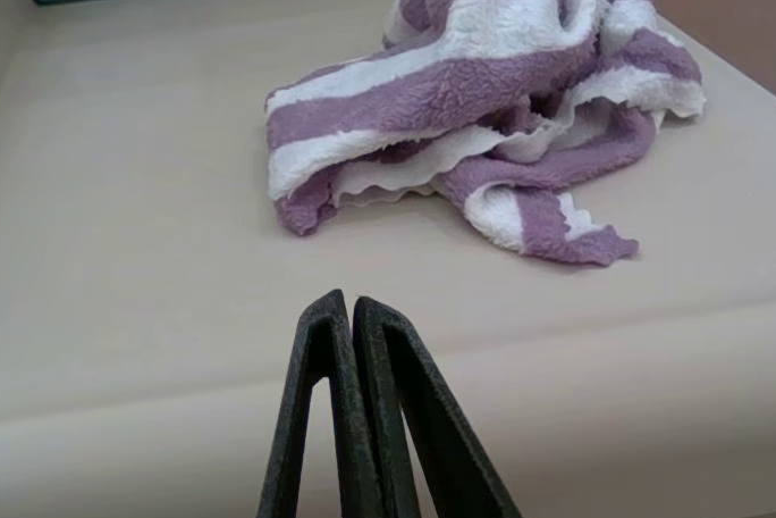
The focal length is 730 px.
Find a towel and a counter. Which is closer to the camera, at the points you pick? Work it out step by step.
Towel: at (477, 95), depth ≈ 26.2 cm
Counter: at (119, 220), depth ≈ 29.0 cm
Comparison: 26.2 < 29.0
Answer: towel
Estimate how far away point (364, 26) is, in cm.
39.6
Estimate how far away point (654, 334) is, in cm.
22.7
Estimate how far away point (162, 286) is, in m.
0.261
